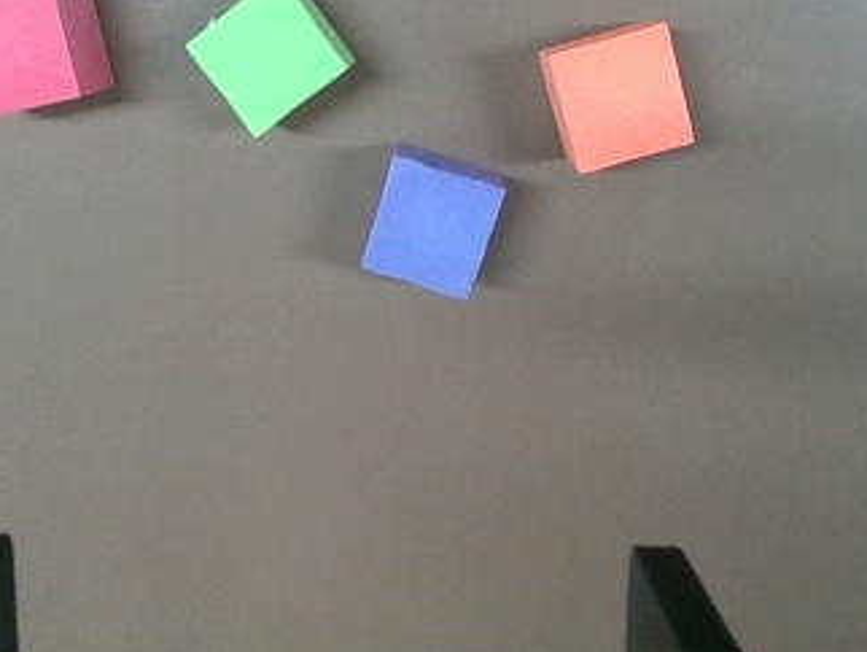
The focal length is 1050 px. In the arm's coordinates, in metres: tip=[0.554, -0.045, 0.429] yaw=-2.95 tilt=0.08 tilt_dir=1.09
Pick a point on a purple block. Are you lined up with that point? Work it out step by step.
Purple block: at (437, 219)
Going straight down, the gripper lands at: (404, 214)
Gap right in the image ≈ 0.017 m
Gap up in the image ≈ -0.003 m
Image right, in the arm's axes = (cos(yaw), sin(yaw)) = (cos(-2.95), sin(-2.95)) = (-0.982, -0.190)
Image up, in the arm's axes = (-sin(yaw), cos(yaw)) = (0.190, -0.982)
Move = gap right × image right + gap up × image up = 0.017 × (-0.982, -0.190) + (-0.003) × (0.190, -0.982) = (-0.017, 0.000) m
Target = tip + move = (0.554, -0.045) + (-0.017, 0.000) = (0.537, -0.045) m
Distance to move = √((-0.017)² + 0.000²) = 0.017 m
Lined up (within 0.02 m)? 0.017 < 0.02, so yes
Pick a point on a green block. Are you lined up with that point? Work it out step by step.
Green block: at (267, 55)
Going straight down, the gripper lands at: (404, 214)
Gap right in the image ≈ -0.067 m
Gap up in the image ≈ 0.082 m
Image right, in the arm's axes = (cos(yaw), sin(yaw)) = (cos(-2.95), sin(-2.95)) = (-0.982, -0.190)
Image up, in the arm's axes = (-sin(yaw), cos(yaw)) = (0.190, -0.982)
Move = gap right × image right + gap up × image up = -0.067 × (-0.982, -0.190) + 0.082 × (0.190, -0.982) = (0.081, -0.068) m
Target = tip + move = (0.554, -0.045) + (0.081, -0.068) = (0.635, -0.113) m
Distance to move = √(0.081² + (-0.068)²) = 0.106 m
Lined up (within 0.02 m)? 0.106 ≥ 0.02, so no
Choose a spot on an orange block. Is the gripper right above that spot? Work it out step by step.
Orange block: at (615, 90)
Going straight down, the gripper lands at: (404, 214)
Gap right in the image ≈ 0.106 m
Gap up in the image ≈ 0.061 m
Image right, in the arm's axes = (cos(yaw), sin(yaw)) = (cos(-2.95), sin(-2.95)) = (-0.982, -0.190)
Image up, in the arm's axes = (-sin(yaw), cos(yaw)) = (0.190, -0.982)
Move = gap right × image right + gap up × image up = 0.106 × (-0.982, -0.190) + 0.061 × (0.190, -0.982) = (-0.093, -0.080) m
Target = tip + move = (0.554, -0.045) + (-0.093, -0.080) = (0.461, -0.125) m
Distance to move = √((-0.093)² + (-0.080)²) = 0.123 m
Lined up (within 0.02 m)? 0.123 ≥ 0.02, so no
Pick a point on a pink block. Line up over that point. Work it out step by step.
Pink block: at (30, 44)
Going straight down, the gripper lands at: (404, 214)
Gap right in the image ≈ -0.186 m
Gap up in the image ≈ 0.090 m
Image right, in the arm's axes = (cos(yaw), sin(yaw)) = (cos(-2.95), sin(-2.95)) = (-0.982, -0.190)
Image up, in the arm's axes = (-sin(yaw), cos(yaw)) = (0.190, -0.982)
Move = gap right × image right + gap up × image up = -0.186 × (-0.982, -0.190) + 0.090 × (0.190, -0.982) = (0.200, -0.053) m
Target = tip + move = (0.554, -0.045) + (0.200, -0.053) = (0.754, -0.098) m
Distance to move = √(0.200² + (-0.053)²) = 0.207 m
Lined up already (within 0.02 m)? 0.207 ≥ 0.02, so no
